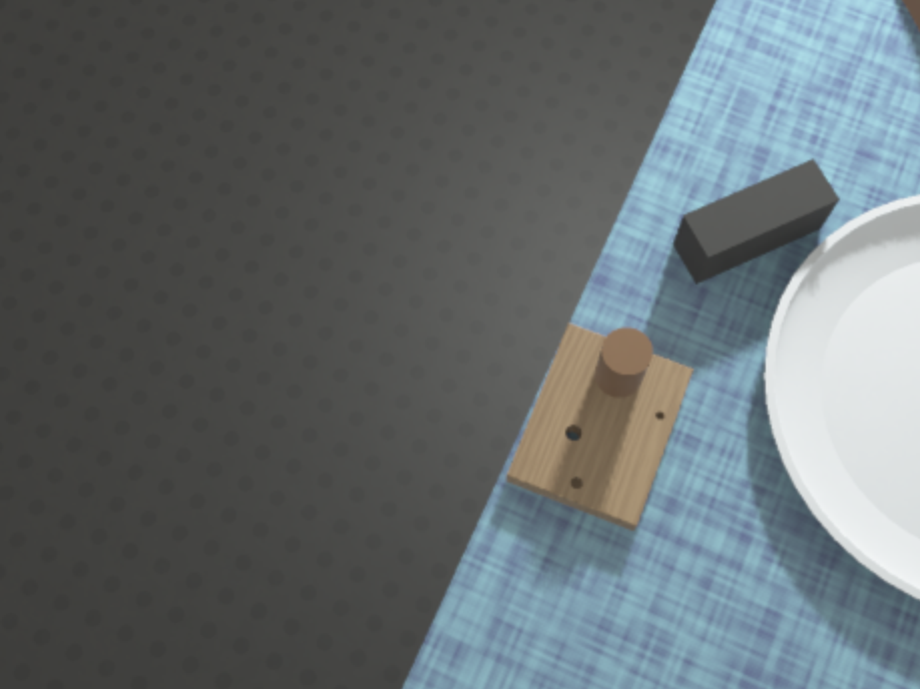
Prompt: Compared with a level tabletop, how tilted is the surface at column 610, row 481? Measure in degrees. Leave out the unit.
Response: 0

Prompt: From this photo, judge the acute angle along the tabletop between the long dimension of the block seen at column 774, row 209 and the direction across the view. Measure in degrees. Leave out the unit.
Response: 25

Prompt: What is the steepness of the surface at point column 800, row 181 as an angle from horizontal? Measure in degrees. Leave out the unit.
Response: 0

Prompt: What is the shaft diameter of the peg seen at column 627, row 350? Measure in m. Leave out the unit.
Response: 0.024

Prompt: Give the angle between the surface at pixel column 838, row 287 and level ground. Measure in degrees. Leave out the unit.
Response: 18

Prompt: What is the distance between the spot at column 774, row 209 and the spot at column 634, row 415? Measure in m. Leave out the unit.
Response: 0.129

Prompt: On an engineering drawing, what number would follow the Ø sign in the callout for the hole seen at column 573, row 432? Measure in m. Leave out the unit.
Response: 0.008

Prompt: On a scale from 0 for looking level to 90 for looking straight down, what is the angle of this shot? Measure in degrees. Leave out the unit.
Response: 69

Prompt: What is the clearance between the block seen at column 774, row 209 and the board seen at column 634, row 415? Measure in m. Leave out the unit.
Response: 0.051

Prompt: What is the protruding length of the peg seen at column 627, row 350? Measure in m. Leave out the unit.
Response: 0.034

